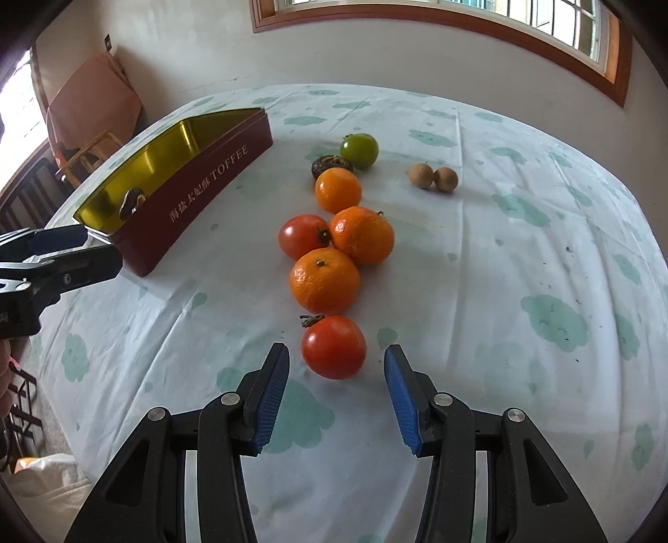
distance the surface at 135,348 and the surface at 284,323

11.3cm

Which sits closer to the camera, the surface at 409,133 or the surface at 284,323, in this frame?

the surface at 284,323

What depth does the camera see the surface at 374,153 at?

21.5cm

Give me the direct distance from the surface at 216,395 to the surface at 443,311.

13.9cm

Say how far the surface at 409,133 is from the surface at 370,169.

11.8cm

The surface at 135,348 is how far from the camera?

13.5cm

